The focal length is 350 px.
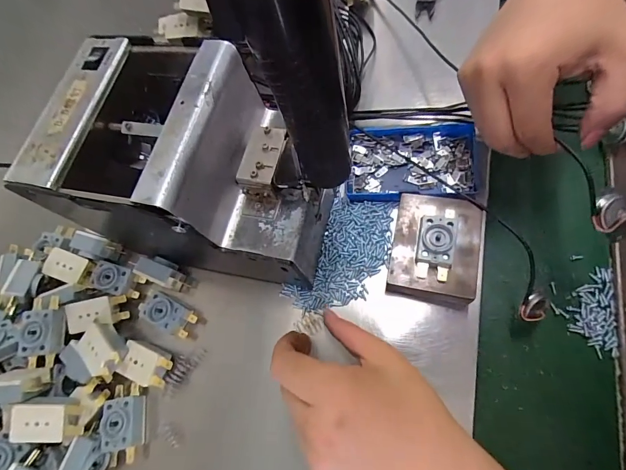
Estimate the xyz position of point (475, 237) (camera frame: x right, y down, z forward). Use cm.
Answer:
(12.4, 0.2, 26.6)

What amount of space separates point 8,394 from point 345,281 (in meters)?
0.271

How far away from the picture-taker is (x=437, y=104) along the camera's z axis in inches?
17.73

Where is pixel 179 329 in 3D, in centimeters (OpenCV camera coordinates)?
(-11.6, 8.2, 30.2)

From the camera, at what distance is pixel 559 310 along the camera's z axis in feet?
0.920

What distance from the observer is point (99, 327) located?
0.297 m

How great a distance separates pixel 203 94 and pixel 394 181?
18.3cm

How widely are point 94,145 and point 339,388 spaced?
25.1 cm

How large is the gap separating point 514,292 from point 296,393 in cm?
20.2

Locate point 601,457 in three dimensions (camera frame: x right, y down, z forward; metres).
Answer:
(0.207, 0.160, 0.249)

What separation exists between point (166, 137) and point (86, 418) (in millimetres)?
233

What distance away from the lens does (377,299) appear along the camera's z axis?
287 millimetres

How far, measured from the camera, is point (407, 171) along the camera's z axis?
321mm

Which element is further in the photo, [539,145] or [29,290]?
[29,290]

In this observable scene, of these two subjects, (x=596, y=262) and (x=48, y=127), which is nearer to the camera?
(x=48, y=127)

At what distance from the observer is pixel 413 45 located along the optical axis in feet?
1.310

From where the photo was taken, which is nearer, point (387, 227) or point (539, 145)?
point (539, 145)

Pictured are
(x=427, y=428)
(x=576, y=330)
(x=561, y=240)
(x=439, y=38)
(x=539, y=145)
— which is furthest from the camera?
(x=439, y=38)

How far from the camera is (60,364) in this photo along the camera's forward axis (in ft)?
0.978

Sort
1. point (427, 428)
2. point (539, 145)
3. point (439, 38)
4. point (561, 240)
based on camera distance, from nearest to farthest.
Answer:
point (427, 428) → point (539, 145) → point (561, 240) → point (439, 38)

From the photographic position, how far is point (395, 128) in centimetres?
32.8

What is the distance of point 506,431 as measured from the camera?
25.8cm

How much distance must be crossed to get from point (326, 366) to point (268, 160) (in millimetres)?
138
